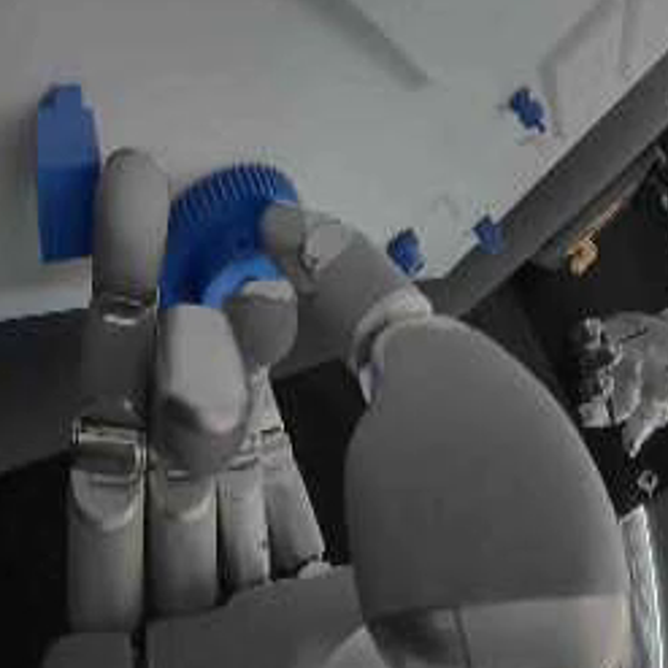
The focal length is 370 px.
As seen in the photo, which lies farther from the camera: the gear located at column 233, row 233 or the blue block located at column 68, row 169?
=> gear
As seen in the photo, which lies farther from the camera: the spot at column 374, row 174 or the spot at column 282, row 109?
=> spot at column 374, row 174
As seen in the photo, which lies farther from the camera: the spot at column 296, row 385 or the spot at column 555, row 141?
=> spot at column 296, row 385
